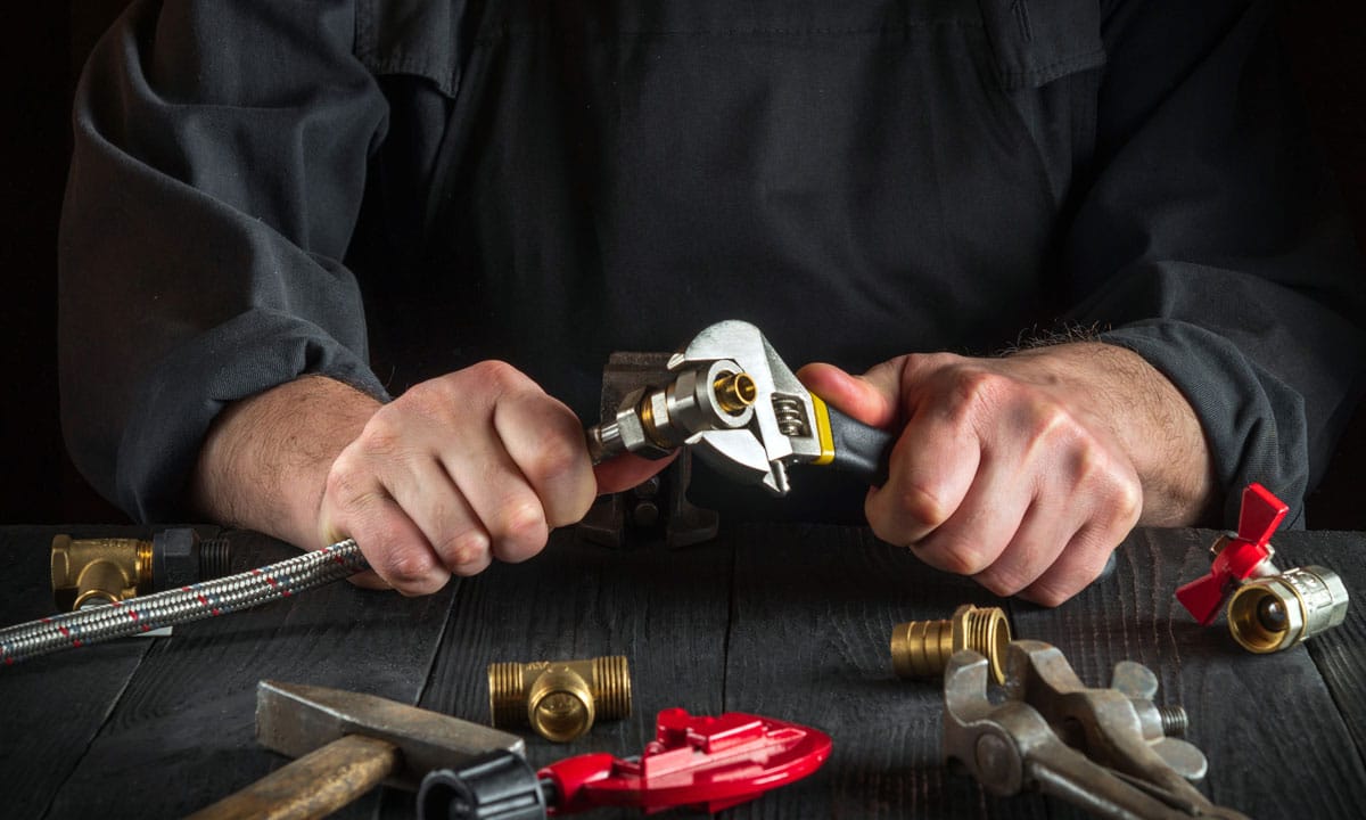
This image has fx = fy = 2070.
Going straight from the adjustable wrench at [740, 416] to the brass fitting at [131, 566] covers 26.4 cm.
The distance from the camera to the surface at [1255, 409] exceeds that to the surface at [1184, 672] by 16.0 cm.
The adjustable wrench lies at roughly 72.2 cm from the camera.
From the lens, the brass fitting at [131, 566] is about 81.9 cm away.
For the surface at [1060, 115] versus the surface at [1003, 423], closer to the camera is the surface at [1003, 423].
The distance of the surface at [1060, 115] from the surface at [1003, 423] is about 30.5 cm.
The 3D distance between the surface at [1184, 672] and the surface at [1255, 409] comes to 20.0 cm.
